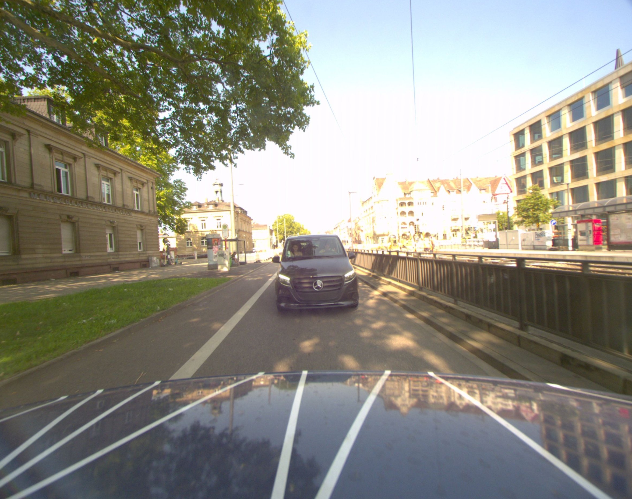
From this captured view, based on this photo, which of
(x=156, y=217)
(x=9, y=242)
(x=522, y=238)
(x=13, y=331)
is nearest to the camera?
(x=13, y=331)

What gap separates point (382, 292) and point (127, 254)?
22208mm

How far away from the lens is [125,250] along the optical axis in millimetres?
20010

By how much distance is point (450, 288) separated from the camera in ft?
15.7

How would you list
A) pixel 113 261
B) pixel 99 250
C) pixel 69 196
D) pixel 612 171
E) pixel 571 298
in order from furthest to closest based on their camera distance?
pixel 612 171 → pixel 113 261 → pixel 99 250 → pixel 69 196 → pixel 571 298

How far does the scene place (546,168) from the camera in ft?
123

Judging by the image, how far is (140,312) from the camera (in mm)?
6272

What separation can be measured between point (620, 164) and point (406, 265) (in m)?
40.0

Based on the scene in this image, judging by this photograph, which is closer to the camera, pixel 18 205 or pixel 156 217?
pixel 18 205

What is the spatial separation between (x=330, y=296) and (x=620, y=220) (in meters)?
19.3

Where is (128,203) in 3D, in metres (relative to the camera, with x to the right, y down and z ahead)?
(-16.66, -4.05, 20.95)

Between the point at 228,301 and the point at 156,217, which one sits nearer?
the point at 228,301

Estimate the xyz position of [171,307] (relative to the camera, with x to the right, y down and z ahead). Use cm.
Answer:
(-409, 164, 671)

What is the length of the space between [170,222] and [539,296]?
118 ft

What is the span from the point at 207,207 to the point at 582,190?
60970 mm

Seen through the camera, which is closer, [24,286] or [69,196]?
[24,286]

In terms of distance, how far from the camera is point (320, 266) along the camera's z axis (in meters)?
6.01

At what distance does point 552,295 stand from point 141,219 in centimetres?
2738

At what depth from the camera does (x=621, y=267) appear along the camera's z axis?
36.4 feet

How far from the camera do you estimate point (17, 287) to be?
12024 millimetres

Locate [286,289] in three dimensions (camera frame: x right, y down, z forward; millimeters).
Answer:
(-658, 860, 5240)

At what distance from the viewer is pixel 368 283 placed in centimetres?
938

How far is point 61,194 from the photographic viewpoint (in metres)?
16.8
